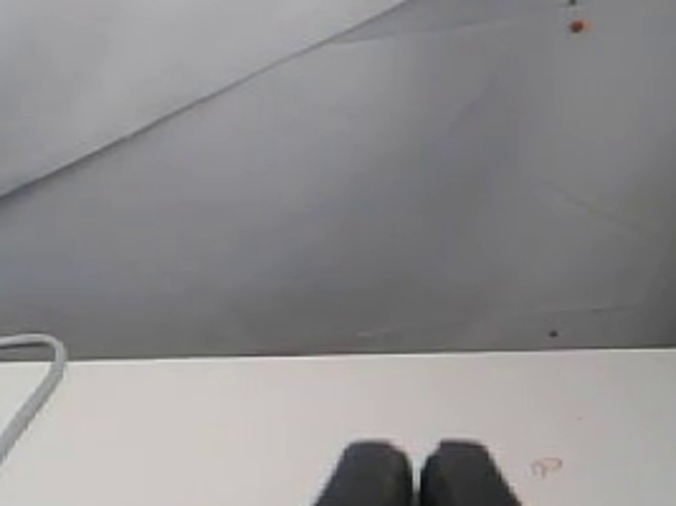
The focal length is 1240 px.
What's the z-distance of pixel [603, 39] from the camera? I'd estimate 28.0 inches.
Which object, pixel [568, 135] or pixel [451, 484], has more distance to the camera? That would be pixel [568, 135].
For pixel [426, 499] and pixel [459, 363], whose distance to the camera is larger? Pixel [459, 363], I'd say.
Depth to pixel [186, 236], please. Estimated at 30.2 inches.
what is distance between pixel [426, 499] and pixel [672, 216] About 27.1 inches, straight-line.
